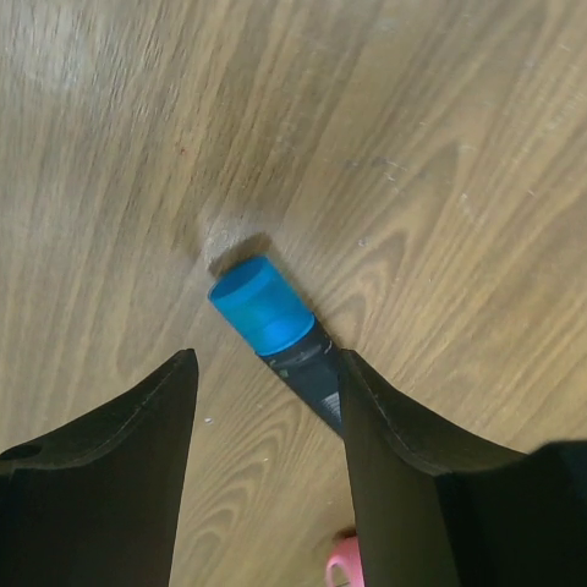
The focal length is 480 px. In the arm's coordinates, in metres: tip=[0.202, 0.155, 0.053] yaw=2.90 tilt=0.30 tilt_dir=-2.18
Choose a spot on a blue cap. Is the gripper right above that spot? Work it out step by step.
Blue cap: pixel (253, 299)
Going straight down, the gripper lands at: (260, 311)
Error right in the picture: about -0.002 m
Error up in the picture: about 0.006 m
Picture right, in the arm's axes = (cos(yaw), sin(yaw)) = (cos(2.90), sin(2.90)) = (-0.971, 0.239)
Picture up, in the arm's axes = (-sin(yaw), cos(yaw)) = (-0.239, -0.971)
Move = error right * picture right + error up * picture up = -0.002 * (-0.971, 0.239) + 0.006 * (-0.239, -0.971) = (0.001, -0.006) m
New position = tip + move = (0.202, 0.155) + (0.001, -0.006) = (0.203, 0.149) m
Length of the move = sqrt(0.001^2 + (-0.006)^2) = 0.006 m
Lined up (within 0.02 m)? 0.006 < 0.02, so yes
